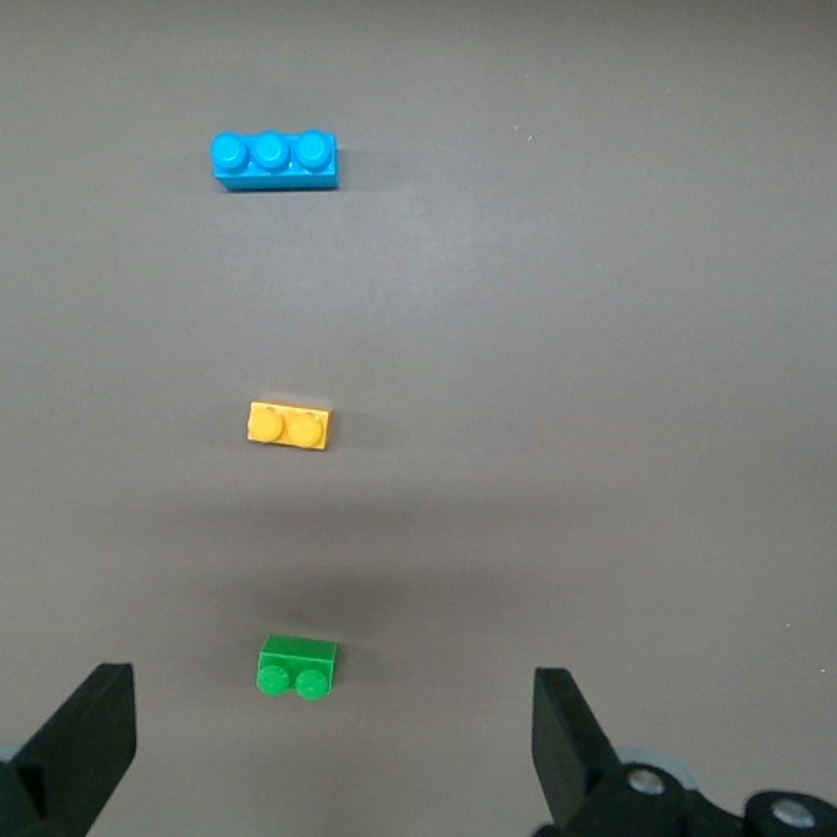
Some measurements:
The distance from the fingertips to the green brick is 16.8 inches.
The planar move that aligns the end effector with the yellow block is 3.0 inches left and 1.3 inches up.
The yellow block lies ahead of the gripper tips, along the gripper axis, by 14.7 inches.
